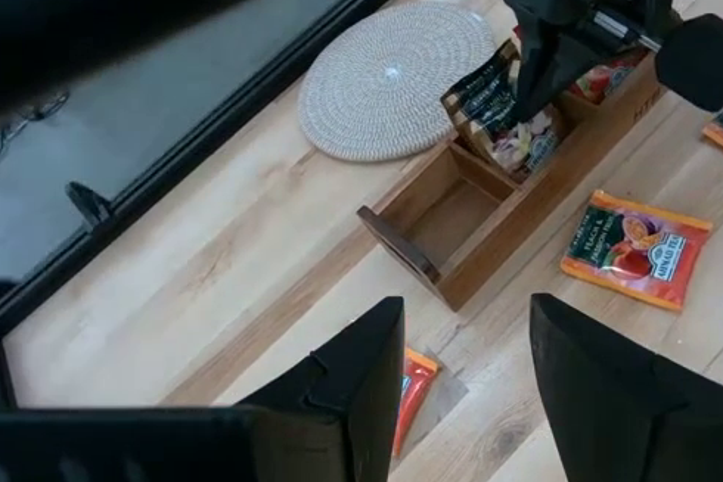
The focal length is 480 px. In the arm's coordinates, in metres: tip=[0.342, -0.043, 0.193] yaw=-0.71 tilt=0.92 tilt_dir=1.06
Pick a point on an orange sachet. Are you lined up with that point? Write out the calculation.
Orange sachet: at (638, 241)
Going straight down, the gripper lands at: (533, 442)
Error right in the image ≈ 0.080 m
Error up in the image ≈ 0.117 m
Image right, in the arm's axes = (cos(yaw), sin(yaw)) = (cos(-0.71), sin(-0.71)) = (0.758, -0.652)
Image up, in the arm's axes = (-sin(yaw), cos(yaw)) = (0.652, 0.758)
Move = error right × image right + error up × image up = 0.080 × (0.758, -0.652) + 0.117 × (0.652, 0.758) = (0.137, 0.037) m
New position = tip + move = (0.342, -0.043) + (0.137, 0.037) = (0.479, -0.006) m
Length of the move = √(0.137² + 0.037²) = 0.142 m
Lined up (within 0.02 m)? 0.142 ≥ 0.02, so no
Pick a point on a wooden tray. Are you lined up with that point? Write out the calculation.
Wooden tray: at (455, 217)
Going straight down, the gripper lands at: (533, 442)
Error right in the image ≈ -0.039 m
Error up in the image ≈ 0.155 m
Image right, in the arm's axes = (cos(yaw), sin(yaw)) = (cos(-0.71), sin(-0.71)) = (0.758, -0.652)
Image up, in the arm's axes = (-sin(yaw), cos(yaw)) = (0.652, 0.758)
Move = error right × image right + error up × image up = -0.039 × (0.758, -0.652) + 0.155 × (0.652, 0.758) = (0.071, 0.143) m
New position = tip + move = (0.342, -0.043) + (0.071, 0.143) = (0.413, 0.100) m
Length of the move = √(0.071² + 0.143²) = 0.160 m
Lined up (within 0.02 m)? 0.160 ≥ 0.02, so no
